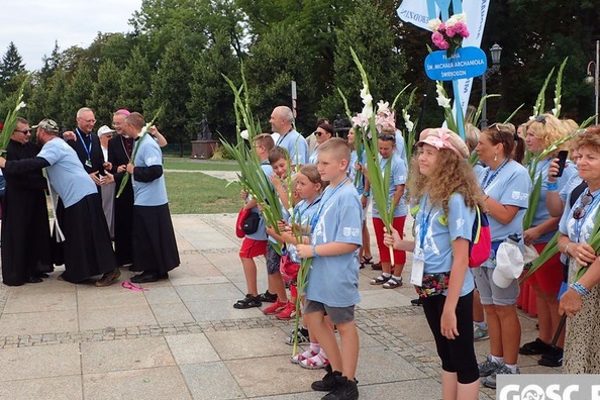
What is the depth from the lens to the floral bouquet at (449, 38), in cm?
428.9
